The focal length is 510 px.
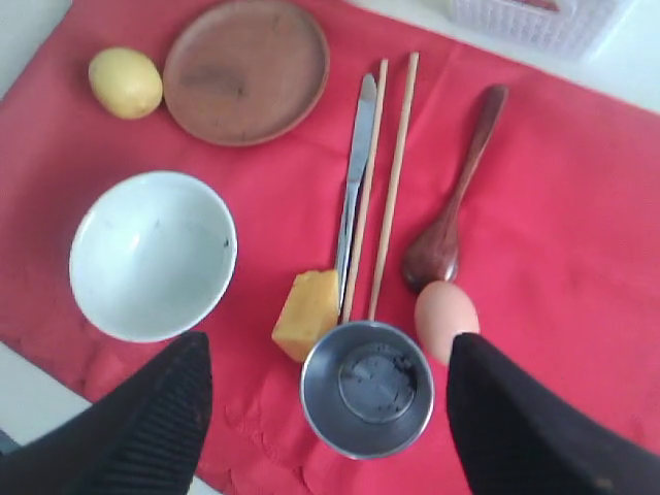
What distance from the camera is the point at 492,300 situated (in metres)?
0.367

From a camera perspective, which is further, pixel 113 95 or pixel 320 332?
pixel 113 95

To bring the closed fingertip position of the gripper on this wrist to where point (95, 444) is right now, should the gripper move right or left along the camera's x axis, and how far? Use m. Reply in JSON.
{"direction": "left", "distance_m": 0.034}

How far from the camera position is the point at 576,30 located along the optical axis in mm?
374

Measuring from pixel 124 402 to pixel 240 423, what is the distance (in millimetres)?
315

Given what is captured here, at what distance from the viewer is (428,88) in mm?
417

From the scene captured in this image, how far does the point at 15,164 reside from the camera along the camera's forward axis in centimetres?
46.4

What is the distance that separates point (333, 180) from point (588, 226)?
19.2 cm

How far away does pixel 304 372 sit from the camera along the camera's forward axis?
0.301 meters

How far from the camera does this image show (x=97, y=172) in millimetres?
451

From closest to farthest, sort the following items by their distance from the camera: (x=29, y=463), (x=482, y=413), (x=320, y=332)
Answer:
(x=29, y=463), (x=482, y=413), (x=320, y=332)

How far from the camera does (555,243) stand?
370 millimetres

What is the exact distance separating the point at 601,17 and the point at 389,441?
31.3cm

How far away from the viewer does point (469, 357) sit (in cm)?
10.4

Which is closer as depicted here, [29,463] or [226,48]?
[29,463]

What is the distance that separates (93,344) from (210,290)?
0.356ft

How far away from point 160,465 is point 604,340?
34.2cm

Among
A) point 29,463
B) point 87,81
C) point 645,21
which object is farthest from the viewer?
point 87,81

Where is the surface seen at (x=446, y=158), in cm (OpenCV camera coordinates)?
(9.3, -5.5, 40.1)

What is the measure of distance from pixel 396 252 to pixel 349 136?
0.348 ft

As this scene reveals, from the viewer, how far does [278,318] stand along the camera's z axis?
0.359 meters

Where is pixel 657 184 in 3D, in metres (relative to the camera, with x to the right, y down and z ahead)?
(0.235, -0.031, 0.365)

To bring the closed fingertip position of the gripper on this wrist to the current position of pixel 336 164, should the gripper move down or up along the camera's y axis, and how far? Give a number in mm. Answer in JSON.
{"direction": "up", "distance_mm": 86}

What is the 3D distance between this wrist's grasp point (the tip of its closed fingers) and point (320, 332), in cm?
22.4

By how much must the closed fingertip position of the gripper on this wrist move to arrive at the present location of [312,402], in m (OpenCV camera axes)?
(-0.010, 0.072, 0.188)

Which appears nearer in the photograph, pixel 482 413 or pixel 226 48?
pixel 482 413

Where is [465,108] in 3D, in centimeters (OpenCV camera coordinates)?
(11.0, -9.5, 40.7)
